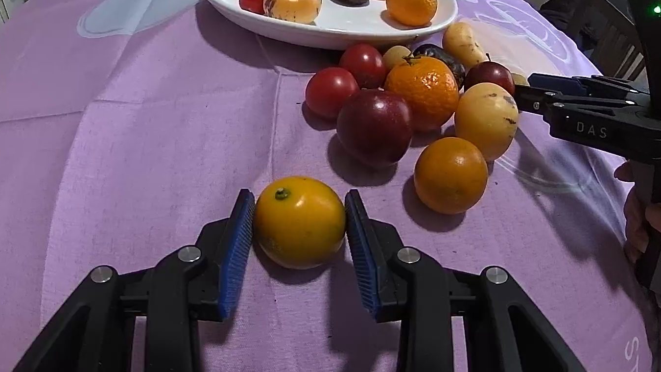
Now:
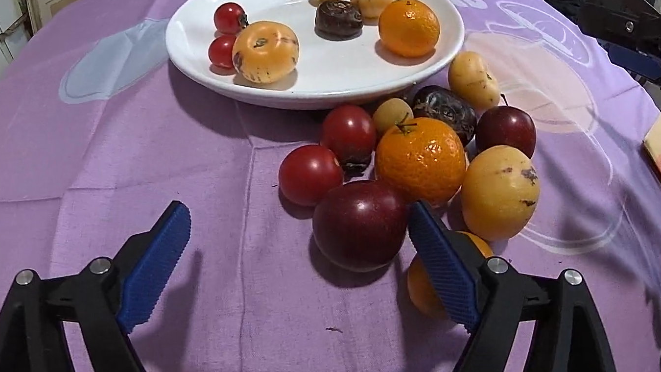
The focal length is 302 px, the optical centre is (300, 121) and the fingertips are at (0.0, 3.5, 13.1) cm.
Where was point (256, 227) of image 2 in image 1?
[284, 133]
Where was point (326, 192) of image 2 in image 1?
[347, 104]
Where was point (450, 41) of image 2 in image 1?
[445, 15]
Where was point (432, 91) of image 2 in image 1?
[429, 47]
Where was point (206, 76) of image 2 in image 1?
[243, 11]
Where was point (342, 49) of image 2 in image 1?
[353, 12]
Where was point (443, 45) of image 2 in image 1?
[439, 18]
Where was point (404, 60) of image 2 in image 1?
[405, 26]
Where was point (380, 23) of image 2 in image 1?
out of view
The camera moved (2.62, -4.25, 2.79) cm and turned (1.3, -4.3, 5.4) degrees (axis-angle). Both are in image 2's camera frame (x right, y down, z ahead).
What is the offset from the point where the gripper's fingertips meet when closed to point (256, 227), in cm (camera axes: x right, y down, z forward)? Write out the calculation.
In image 1: (284, 133)
Lens distortion: small
With the camera's turn undone = (284, 133) rotated by (-1.3, 4.3, -5.4) degrees = (308, 140)
Disparity in y = 140 − 227 = -87 px
Pixels from centre = 140 − 121 = 19 px
Depth = (focal length × move down − pixels from centre × move ahead) / disparity = (302 × (-4.25) − 19 × 2.79) / (-87) = (-1283.5 − 53.01) / (-87) = -1336.51 / (-87) = 15.4 cm
Right of the camera ≈ -2.3 cm
Down from the camera ≈ 5.6 cm
Offset = (right, down, depth) − fingertips = (-2.3, 5.6, 15.4) − (0.0, 3.5, 13.1) = (-2.3, 2.1, 2.3) cm
Would the fingertips close on that exact spot? no
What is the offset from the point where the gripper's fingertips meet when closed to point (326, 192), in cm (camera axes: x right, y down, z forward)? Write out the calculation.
In image 1: (347, 104)
Lens distortion: small
With the camera's turn undone = (347, 104) rotated by (-1.3, 4.3, -5.4) degrees = (369, 105)
Disparity in y = 105 − 192 = -87 px
Pixels from centre = 105 − 121 = -16 px
Depth = (focal length × move down − pixels from centre × move ahead) / disparity = (302 × (-4.25) − (-16) × 2.79) / (-87) = (-1283.5 − (-44.64)) / (-87) = -1238.86 / (-87) = 14.2 cm
Right of the camera = (x − centre x) × depth / focal length = (326 − 300) × 14.2 / 302 = 1.2 cm
Down from the camera = (y − centre y) × depth / focal length = (192 − 121) × 14.2 / 302 = 3.3 cm
Offset = (right, down, depth) − fingertips = (1.2, 3.3, 14.2) − (0.0, 3.5, 13.1) = (1.2, -0.2, 1.1) cm
Would the fingertips close on that exact spot? maybe
